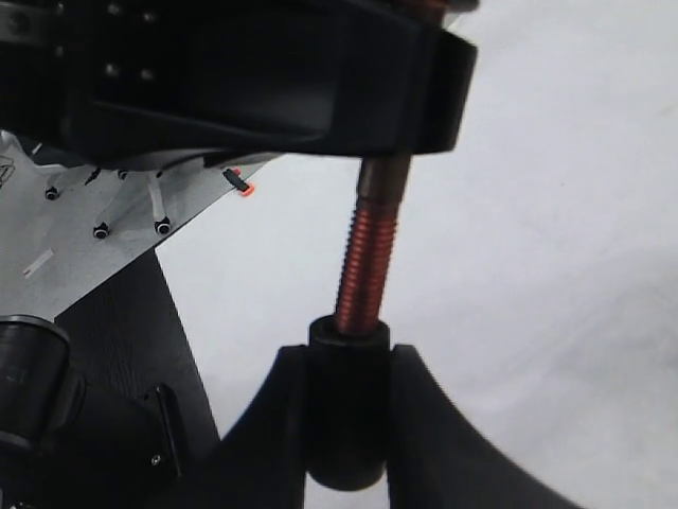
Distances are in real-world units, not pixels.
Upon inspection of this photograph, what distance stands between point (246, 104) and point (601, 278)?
11.59 inches

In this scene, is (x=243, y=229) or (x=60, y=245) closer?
(x=243, y=229)

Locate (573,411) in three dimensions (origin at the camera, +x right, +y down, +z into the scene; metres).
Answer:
(0.125, 0.098, 0.283)

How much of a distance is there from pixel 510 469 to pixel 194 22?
8.0 centimetres

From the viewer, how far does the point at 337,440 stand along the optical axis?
106 millimetres

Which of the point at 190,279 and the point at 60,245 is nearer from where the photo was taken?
the point at 190,279

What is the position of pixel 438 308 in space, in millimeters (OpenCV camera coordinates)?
(64, 52, 354)

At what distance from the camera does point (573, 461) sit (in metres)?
0.271

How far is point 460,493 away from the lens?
0.216 ft

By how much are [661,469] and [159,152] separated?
27.9 centimetres

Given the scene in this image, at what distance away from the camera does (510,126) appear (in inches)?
16.30

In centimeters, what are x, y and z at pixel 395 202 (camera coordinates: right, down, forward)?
(0.9, -0.5, 9.4)

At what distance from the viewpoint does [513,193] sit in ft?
1.240

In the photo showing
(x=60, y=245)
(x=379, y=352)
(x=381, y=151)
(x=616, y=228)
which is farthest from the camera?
(x=60, y=245)

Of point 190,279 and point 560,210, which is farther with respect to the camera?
point 190,279

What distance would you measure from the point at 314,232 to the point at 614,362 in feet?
0.814

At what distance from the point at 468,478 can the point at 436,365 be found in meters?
0.273

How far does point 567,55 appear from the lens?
1.406 ft

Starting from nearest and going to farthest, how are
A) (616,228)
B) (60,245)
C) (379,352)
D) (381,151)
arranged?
(381,151)
(379,352)
(616,228)
(60,245)

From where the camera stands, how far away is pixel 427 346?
343 millimetres

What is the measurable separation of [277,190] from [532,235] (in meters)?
0.249

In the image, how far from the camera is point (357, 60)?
75 millimetres

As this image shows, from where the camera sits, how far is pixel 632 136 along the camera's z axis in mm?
360
